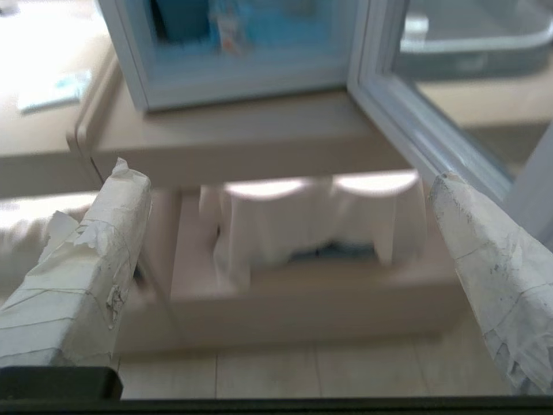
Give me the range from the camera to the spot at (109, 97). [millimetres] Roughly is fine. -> 633 millimeters or so.
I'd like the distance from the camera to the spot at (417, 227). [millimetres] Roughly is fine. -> About 915 millimeters.
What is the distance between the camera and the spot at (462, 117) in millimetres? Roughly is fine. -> I'd estimate 450 millimeters.
